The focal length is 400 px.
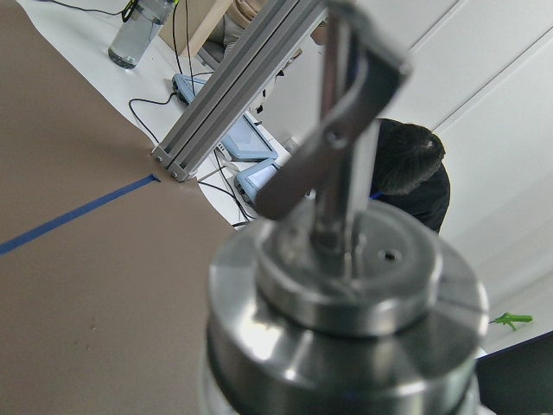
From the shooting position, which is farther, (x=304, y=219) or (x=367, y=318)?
(x=304, y=219)

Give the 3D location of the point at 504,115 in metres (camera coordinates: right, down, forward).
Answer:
(1.242, -0.497, 2.186)

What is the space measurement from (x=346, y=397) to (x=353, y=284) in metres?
0.03

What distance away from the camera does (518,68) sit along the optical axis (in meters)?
2.10

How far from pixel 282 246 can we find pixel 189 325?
1.192 ft

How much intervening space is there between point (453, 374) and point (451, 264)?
0.04 m

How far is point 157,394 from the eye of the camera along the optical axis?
382mm

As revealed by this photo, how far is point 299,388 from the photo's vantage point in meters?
0.11

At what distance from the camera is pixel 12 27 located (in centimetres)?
59.6

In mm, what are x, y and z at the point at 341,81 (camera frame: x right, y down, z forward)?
(18, -34, 109)

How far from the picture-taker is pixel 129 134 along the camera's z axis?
0.61 m

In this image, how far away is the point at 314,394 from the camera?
107 mm

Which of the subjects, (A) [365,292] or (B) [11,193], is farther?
(B) [11,193]

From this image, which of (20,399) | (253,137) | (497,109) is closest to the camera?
(20,399)

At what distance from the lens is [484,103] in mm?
2198

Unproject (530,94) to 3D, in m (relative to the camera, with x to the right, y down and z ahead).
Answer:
(1.342, -0.592, 2.116)

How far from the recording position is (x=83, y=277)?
16.10 inches

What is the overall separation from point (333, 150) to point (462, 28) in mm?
2400

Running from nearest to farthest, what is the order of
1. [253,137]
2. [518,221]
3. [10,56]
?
[10,56]
[253,137]
[518,221]

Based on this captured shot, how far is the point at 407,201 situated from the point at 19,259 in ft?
4.24

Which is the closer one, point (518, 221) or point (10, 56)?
point (10, 56)

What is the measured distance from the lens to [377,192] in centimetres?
146.3
